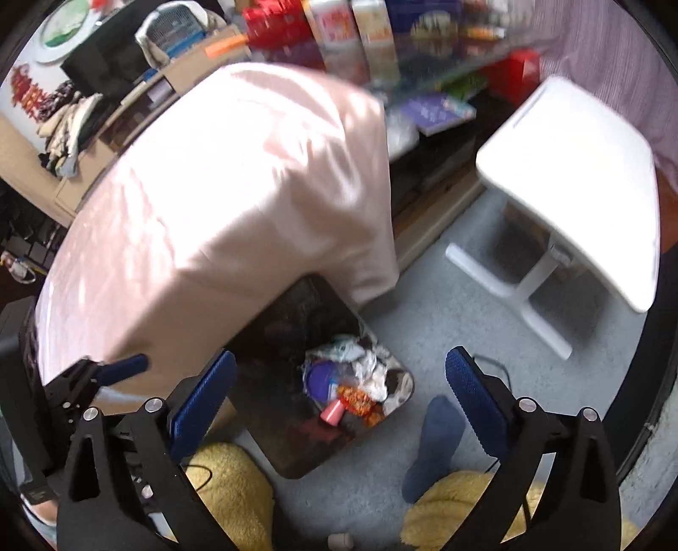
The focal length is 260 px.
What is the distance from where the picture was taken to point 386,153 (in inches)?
8.70

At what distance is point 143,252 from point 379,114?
256 mm

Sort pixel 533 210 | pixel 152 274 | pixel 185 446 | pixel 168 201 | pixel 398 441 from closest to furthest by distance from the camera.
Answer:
1. pixel 185 446
2. pixel 152 274
3. pixel 168 201
4. pixel 533 210
5. pixel 398 441

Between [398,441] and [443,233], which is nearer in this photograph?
[398,441]

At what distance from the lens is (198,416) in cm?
7.5

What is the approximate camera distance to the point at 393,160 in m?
0.342

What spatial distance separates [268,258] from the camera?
0.757 ft

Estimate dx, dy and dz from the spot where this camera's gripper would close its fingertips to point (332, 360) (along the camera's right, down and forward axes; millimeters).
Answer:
(-12, 118, 342)

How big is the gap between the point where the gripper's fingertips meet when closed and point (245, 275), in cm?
13.7

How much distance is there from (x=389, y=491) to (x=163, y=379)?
0.443 m

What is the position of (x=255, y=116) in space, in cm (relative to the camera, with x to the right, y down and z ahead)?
(-9.2, -18.0, 24.0)

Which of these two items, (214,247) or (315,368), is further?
(315,368)

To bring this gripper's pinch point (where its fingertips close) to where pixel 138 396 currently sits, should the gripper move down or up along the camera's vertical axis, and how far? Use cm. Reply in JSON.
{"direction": "down", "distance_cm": 9.9}

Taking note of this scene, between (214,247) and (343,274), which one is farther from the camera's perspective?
(343,274)

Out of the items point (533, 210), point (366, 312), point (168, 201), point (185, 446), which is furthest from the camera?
point (366, 312)

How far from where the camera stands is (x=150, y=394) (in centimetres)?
22.4

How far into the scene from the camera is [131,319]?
0.570ft

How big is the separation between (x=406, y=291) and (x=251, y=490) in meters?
0.513

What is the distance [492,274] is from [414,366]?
25.2 cm

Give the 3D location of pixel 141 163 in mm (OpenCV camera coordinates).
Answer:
(-338, -197, 320)

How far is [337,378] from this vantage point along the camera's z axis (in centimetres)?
45.9

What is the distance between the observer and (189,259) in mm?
180

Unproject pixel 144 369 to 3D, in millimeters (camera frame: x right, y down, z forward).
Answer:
(-179, 84, 180)

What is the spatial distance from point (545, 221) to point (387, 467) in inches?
19.04

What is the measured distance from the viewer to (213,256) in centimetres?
18.8

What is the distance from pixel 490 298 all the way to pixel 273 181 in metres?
0.471

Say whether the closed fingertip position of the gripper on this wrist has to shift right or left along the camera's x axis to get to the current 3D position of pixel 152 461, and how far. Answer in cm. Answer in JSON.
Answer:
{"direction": "left", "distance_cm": 5.1}
